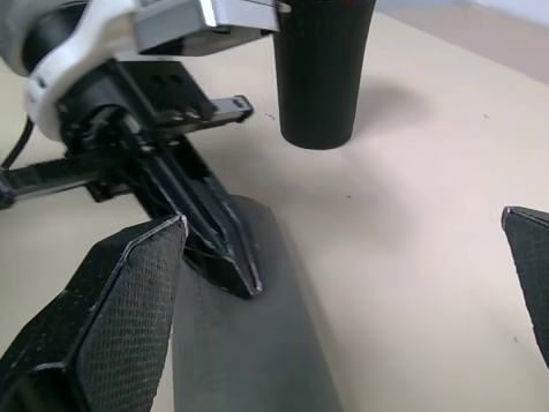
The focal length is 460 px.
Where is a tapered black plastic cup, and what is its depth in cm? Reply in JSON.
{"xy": [308, 68], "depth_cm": 31.9}
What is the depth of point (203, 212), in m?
0.188
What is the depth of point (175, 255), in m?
0.096
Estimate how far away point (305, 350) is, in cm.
17.0
